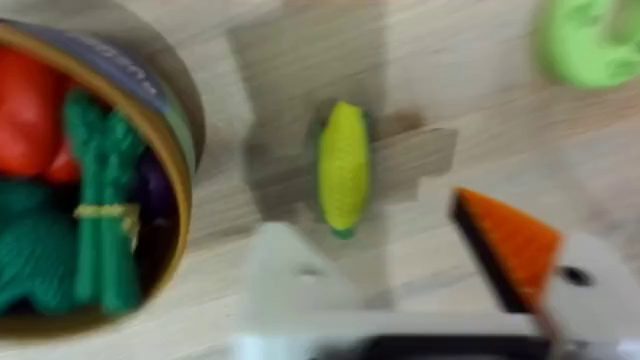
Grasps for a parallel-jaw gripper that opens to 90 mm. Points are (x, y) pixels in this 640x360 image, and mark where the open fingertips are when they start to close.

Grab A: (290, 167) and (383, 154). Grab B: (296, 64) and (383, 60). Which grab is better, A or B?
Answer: A

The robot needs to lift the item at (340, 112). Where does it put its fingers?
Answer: [[299, 171], [375, 166]]

